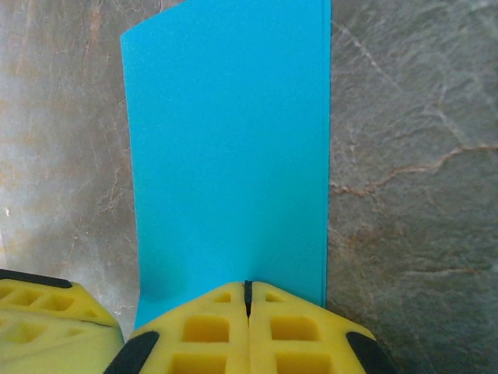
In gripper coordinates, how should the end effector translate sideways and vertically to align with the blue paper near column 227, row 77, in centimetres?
left 0.8 centimetres, up 6.2 centimetres
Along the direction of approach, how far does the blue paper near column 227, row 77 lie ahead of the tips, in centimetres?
2.4 centimetres
